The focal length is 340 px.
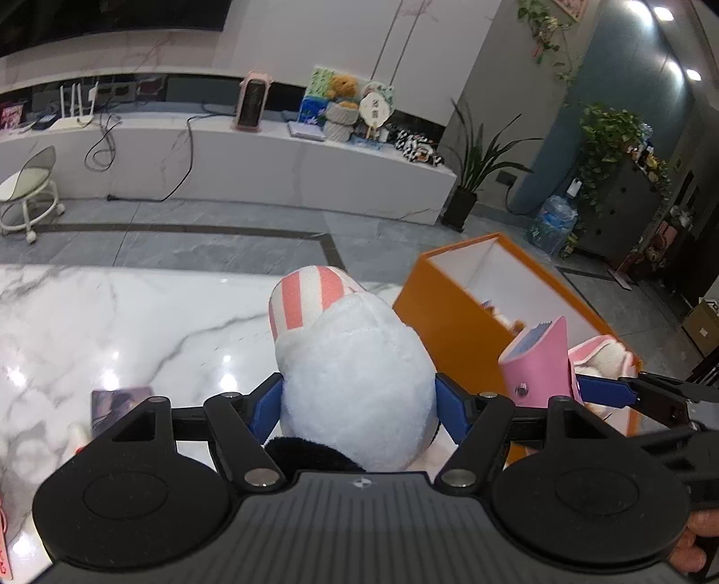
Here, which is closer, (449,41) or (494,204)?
(449,41)

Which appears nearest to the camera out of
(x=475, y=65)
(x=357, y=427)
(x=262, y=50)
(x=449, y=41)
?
(x=357, y=427)

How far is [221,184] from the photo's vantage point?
1219 millimetres

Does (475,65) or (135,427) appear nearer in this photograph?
(135,427)

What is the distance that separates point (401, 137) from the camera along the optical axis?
1.54 meters

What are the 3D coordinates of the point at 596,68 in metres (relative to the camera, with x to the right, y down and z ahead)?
(1.584, -1.576, 1.429)

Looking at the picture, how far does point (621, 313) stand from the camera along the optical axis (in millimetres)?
1919

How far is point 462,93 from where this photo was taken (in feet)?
4.87

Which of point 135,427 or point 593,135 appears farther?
point 593,135

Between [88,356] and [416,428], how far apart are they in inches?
12.25

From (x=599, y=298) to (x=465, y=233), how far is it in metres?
1.15

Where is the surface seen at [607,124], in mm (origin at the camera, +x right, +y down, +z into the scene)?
(1713, -1237, 1630)

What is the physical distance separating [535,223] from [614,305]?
0.89 meters

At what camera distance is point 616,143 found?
167.1 cm

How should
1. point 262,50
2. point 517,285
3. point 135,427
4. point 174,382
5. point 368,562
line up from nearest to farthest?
point 368,562 → point 135,427 → point 174,382 → point 517,285 → point 262,50

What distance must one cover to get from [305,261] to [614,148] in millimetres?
2288

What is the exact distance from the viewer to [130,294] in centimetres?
31.3

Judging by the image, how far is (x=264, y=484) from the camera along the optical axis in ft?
0.19

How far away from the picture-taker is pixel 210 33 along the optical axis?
94.3 centimetres

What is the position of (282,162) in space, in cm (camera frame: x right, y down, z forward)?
(-32.1, -56.0, 124.9)

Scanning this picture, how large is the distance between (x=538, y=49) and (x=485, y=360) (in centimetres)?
205.2

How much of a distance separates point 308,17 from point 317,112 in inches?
18.33

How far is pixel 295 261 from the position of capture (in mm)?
1132
